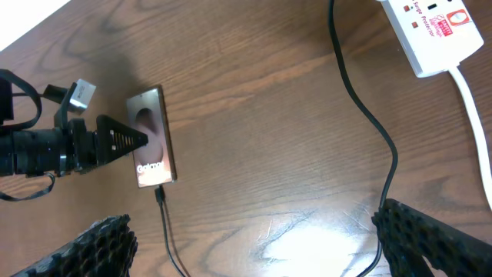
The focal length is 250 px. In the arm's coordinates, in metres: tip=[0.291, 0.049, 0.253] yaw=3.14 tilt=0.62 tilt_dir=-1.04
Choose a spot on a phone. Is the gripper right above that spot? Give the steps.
Phone: at (152, 156)
Going straight down, the gripper lands at: (309, 180)
Gap right in the image ≈ -0.257 m
Gap up in the image ≈ 0.033 m
Image right, in the arm's axes = (cos(yaw), sin(yaw)) = (cos(3.14), sin(3.14)) = (-1.000, 0.002)
Image up, in the arm's axes = (-sin(yaw), cos(yaw)) = (-0.002, -1.000)
Move = gap right × image right + gap up × image up = -0.257 × (-1.000, 0.002) + 0.033 × (-0.002, -1.000) = (0.257, -0.034) m
Target = tip + move = (0.291, 0.049) + (0.257, -0.034) = (0.548, 0.015) m
Length of the move = √(0.257² + (-0.034)²) = 0.259 m
Lined up (within 0.02 m)? 0.259 ≥ 0.02, so no
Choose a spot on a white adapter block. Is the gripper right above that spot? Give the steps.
White adapter block: at (438, 35)
Going straight down, the gripper lands at: (309, 180)
Gap right in the image ≈ 0.147 m
Gap up in the image ≈ 0.167 m
Image right, in the arm's axes = (cos(yaw), sin(yaw)) = (cos(3.14), sin(3.14)) = (-1.000, 0.002)
Image up, in the arm's axes = (-sin(yaw), cos(yaw)) = (-0.002, -1.000)
Move = gap right × image right + gap up × image up = 0.147 × (-1.000, 0.002) + 0.167 × (-0.002, -1.000) = (-0.147, -0.167) m
Target = tip + move = (0.291, 0.049) + (-0.147, -0.167) = (0.144, -0.118) m
Length of the move = √((-0.147)² + (-0.167)²) = 0.222 m
Lined up (within 0.02 m)? 0.222 ≥ 0.02, so no
